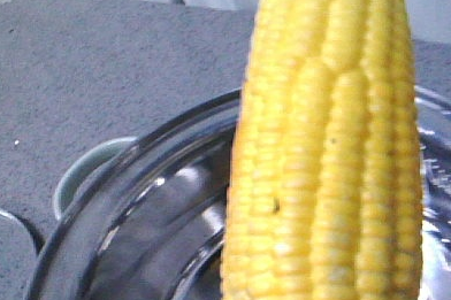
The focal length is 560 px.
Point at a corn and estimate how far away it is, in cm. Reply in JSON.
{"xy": [321, 250], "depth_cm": 10.3}
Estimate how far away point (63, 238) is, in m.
0.280
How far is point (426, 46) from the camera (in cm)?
51.8
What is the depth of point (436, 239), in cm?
29.8
